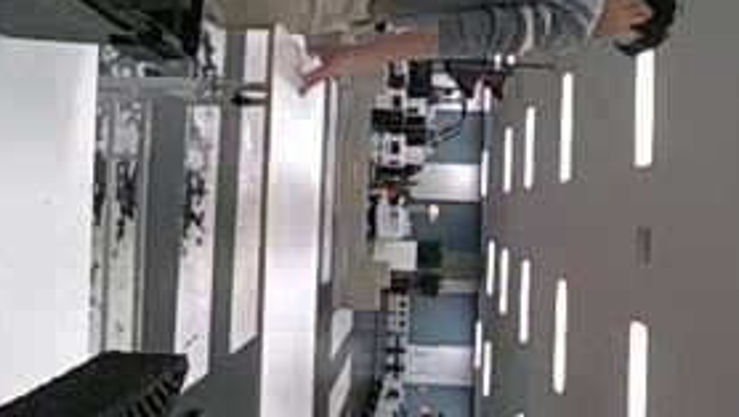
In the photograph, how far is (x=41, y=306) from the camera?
523 mm

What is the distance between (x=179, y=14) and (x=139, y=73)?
1875 mm

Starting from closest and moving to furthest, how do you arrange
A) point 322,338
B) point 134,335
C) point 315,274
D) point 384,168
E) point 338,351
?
point 315,274
point 134,335
point 322,338
point 338,351
point 384,168

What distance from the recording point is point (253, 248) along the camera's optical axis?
3.707 meters

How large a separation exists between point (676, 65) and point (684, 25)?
0.863 feet

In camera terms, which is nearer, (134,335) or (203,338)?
(134,335)

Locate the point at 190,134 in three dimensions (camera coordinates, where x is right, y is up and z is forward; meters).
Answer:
(-0.805, 0.339, 2.648)

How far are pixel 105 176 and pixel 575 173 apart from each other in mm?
5248

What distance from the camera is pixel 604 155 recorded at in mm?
5211

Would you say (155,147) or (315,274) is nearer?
(315,274)

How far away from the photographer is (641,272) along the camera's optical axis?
13.778 feet

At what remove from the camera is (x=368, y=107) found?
8174mm

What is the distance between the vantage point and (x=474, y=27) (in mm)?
1398

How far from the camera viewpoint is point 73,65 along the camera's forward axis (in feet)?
1.780

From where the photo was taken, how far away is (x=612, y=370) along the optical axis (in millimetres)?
4766

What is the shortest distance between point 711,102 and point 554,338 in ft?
14.278

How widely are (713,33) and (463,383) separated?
37.579 ft

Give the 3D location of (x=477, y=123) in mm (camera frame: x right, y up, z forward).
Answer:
(2449, 1929, 12847)

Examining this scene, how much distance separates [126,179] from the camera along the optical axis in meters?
2.114

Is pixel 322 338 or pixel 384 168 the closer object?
pixel 322 338

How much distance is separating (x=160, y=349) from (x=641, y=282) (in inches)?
132.39

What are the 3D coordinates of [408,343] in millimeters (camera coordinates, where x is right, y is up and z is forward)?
(934, -3184, 13710)

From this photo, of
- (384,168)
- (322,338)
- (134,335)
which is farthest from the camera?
(384,168)
